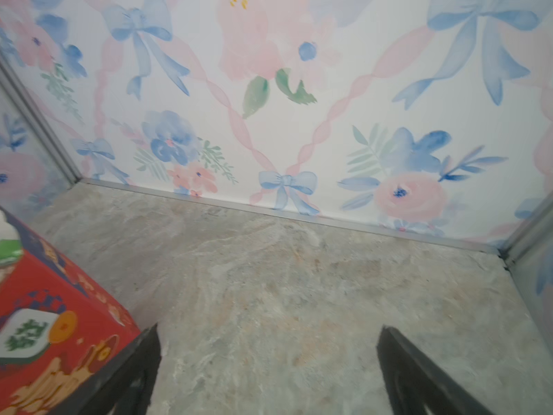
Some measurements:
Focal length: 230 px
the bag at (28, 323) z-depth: 0.190 m
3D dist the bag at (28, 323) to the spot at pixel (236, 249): 0.347 m
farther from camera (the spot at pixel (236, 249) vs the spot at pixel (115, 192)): The spot at pixel (115, 192)
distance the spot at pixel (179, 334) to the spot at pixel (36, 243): 0.250 m
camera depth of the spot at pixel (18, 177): 0.611 m
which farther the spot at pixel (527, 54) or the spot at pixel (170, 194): The spot at pixel (170, 194)
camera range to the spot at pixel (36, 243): 0.225 m
